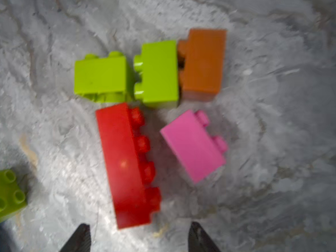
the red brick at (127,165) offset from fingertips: left 0.8 cm, up 2.2 cm, forward 2.3 cm
